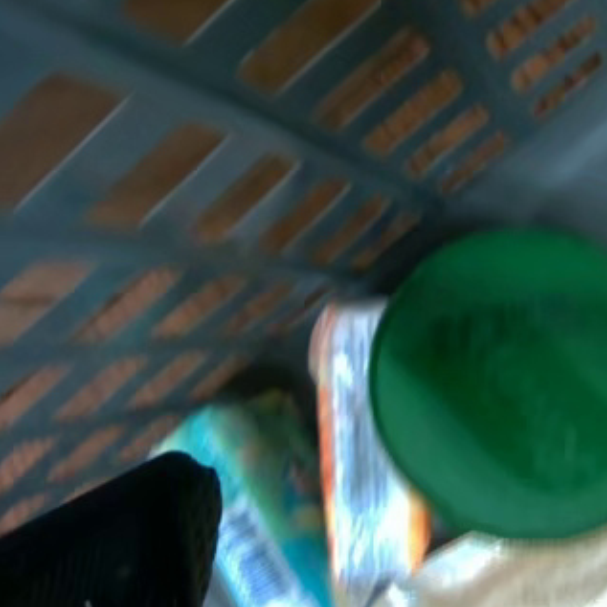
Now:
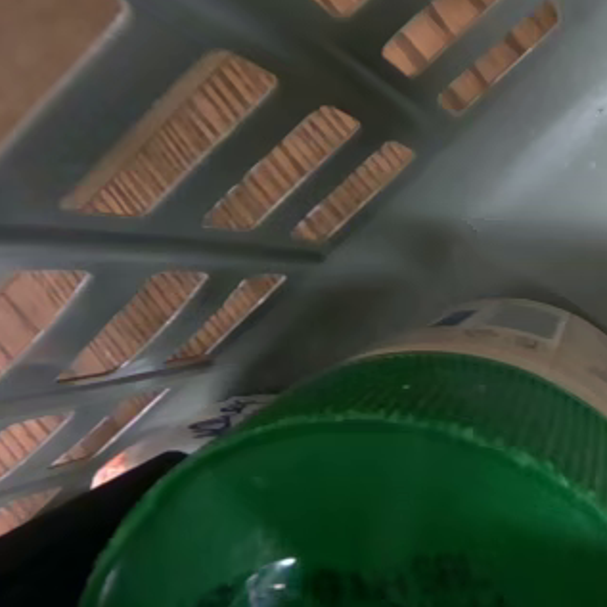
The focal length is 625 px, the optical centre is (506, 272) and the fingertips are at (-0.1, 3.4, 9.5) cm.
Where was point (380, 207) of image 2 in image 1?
[485, 175]
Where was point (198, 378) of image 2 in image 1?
[352, 285]
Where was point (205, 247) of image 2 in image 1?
[399, 184]
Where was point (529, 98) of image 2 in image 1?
[579, 113]
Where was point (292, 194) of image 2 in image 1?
[445, 157]
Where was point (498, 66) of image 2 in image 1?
[557, 94]
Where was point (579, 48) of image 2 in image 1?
out of view
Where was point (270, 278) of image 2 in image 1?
[412, 216]
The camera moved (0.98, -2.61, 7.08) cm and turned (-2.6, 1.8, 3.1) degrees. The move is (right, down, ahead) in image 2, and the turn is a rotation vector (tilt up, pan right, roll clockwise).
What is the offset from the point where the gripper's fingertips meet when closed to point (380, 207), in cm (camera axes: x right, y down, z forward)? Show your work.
In image 1: (485, 175)
Lens distortion: small
Without the rotation = (485, 175) rotated by (2.6, -1.8, -3.1) degrees = (459, 147)
Disparity in x = 459 - 380 = 79 px
Pixels from centre = 459 - 506 = -47 px
Depth = (focal length · move right - pixels from centre · move ahead) / disparity = (625 · 0.98 - (-47) · 7.08) / 79 = (612.5 - (-332.76)) / 79 = 945.26 / 79 = 12.0 cm
Right of the camera = (x - centre x) · depth / focal length = (380 - 506) · 12.0 / 625 = -2.4 cm
Down from the camera = (y - centre y) · depth / focal length = (207 - 272) · 12.0 / 625 = -1.2 cm
From the fingertips = (right, down, depth) - fingertips = (-2.4, -1.2, 12.0) - (-0.1, 3.4, 9.5) = (-2.3, -4.6, 2.5) cm
Between the fingers? no
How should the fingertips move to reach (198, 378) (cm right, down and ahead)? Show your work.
In image 1: (352, 285)
Lens distortion: small
Without the rotation = (352, 285) rotated by (2.6, -1.8, -3.1) degrees = (331, 266)
Disparity in x = 331 - 198 = 133 px
Pixels from centre = 331 - 506 = -175 px
Depth = (focal length · move right - pixels from centre · move ahead) / disparity = (625 · 0.98 - (-175) · 7.08) / 133 = (612.5 - (-1239)) / 133 = 1851.5 / 133 = 13.9 cm
Right of the camera = (x - centre x) · depth / focal length = (198 - 506) · 13.9 / 625 = -6.8 cm
Down from the camera = (y - centre y) · depth / focal length = (378 - 272) · 13.9 / 625 = 2.4 cm
From the fingertips = (right, down, depth) - fingertips = (-6.8, 2.4, 13.9) - (-0.1, 3.4, 9.5) = (-6.7, -1.0, 4.4) cm
Between the fingers? no
